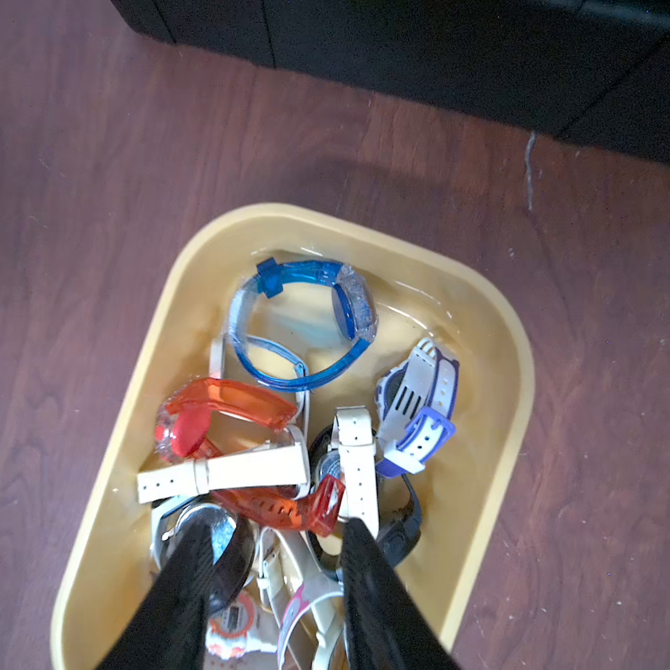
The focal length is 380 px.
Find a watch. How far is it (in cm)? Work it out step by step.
Pixel: (329, 273)
Edge pixels: (228, 322), (376, 329)
Apparent size = √((376 − 228)² + (329 − 322)²) = 148 px
Actual size ≈ 7.7 cm
Distance = focal length × actual size ÷ apparent size = 380 × 7.7 ÷ 148 = 19.8 cm
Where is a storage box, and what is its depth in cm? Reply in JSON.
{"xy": [434, 298], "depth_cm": 19.6}
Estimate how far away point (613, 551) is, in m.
0.209
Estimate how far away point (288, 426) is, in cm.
19.8
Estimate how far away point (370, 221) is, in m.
0.229
